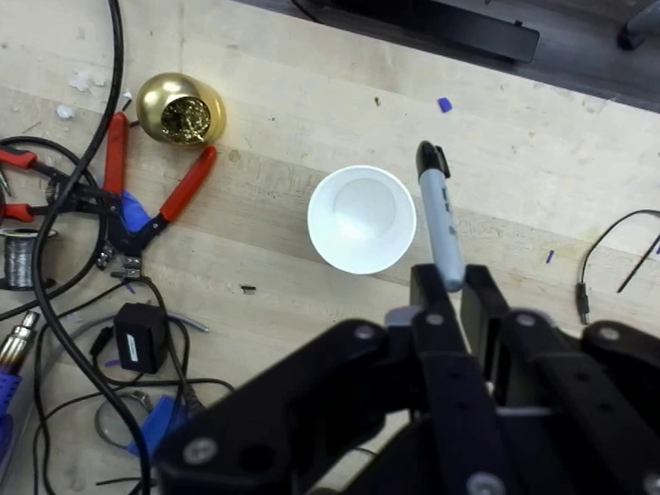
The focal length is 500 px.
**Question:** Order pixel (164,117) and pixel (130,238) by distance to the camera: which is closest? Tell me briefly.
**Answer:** Closer: pixel (164,117)

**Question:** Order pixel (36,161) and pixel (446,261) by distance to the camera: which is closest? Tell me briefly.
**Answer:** Closer: pixel (446,261)

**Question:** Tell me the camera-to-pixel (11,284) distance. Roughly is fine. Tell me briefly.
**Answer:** Around 51 cm.

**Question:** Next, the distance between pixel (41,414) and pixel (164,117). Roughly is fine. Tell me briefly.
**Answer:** approx 36 cm

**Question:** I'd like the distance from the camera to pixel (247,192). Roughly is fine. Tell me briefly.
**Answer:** It's about 52 cm away.

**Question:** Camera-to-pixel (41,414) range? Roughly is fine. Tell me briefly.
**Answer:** It's roughly 57 cm from the lens.

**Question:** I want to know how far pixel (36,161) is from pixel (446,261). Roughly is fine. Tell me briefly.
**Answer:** Just about 49 cm.

